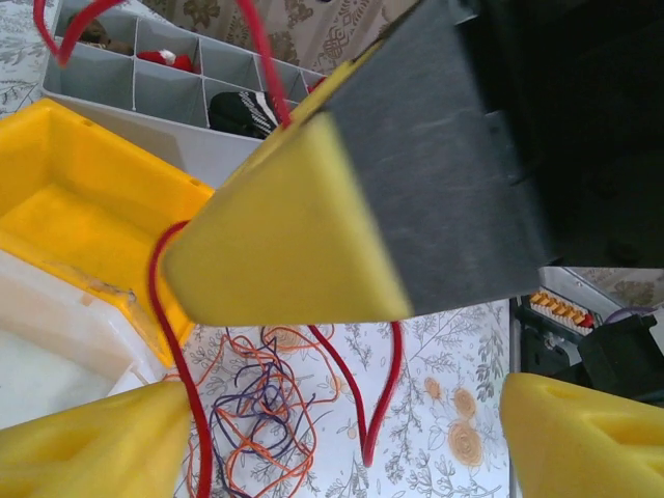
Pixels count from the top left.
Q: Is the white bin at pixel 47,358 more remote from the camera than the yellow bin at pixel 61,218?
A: no
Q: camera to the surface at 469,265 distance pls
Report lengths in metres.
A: 0.071
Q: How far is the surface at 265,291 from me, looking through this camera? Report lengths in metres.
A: 0.067
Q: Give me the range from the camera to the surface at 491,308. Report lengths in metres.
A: 0.516
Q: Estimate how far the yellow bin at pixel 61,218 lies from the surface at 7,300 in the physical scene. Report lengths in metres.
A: 0.113
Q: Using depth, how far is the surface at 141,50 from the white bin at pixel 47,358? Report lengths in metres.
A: 0.299
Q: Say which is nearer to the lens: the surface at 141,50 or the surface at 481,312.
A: surface at 141,50
